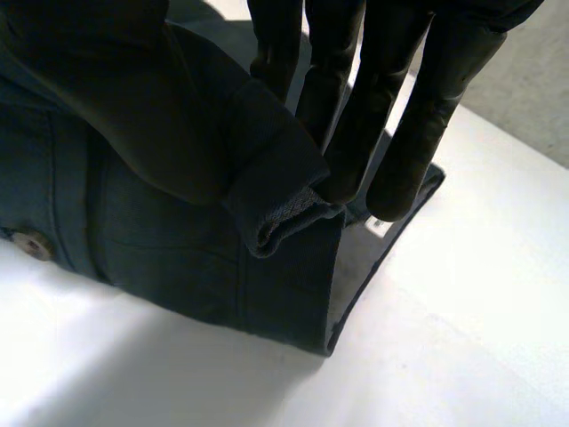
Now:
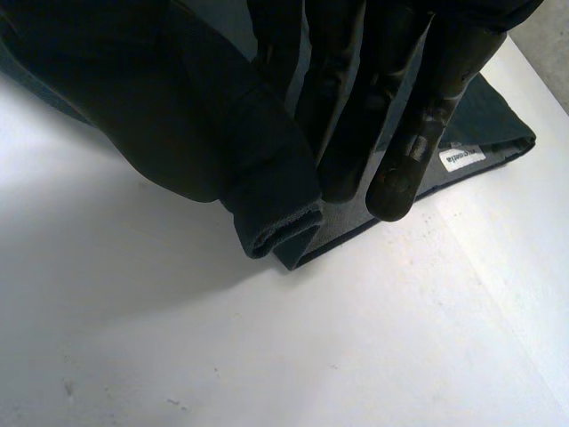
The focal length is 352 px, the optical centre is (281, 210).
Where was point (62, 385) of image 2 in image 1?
out of view
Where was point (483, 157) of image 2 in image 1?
hidden
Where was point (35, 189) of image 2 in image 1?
out of view
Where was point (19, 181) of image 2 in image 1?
out of view
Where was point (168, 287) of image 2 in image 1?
out of view
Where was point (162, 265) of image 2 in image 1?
out of view
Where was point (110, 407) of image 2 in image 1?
out of view
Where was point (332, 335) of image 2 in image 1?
out of view
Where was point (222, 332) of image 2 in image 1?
out of view
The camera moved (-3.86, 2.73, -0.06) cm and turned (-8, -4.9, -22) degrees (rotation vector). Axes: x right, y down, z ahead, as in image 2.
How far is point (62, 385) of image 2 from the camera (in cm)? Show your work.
Match in image 1: out of view, so can't triangulate
Estimated depth ~ 10.1 cm
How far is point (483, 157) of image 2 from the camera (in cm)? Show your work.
Match in image 1: hidden, so can't triangulate
Estimated depth ~ 31.0 cm
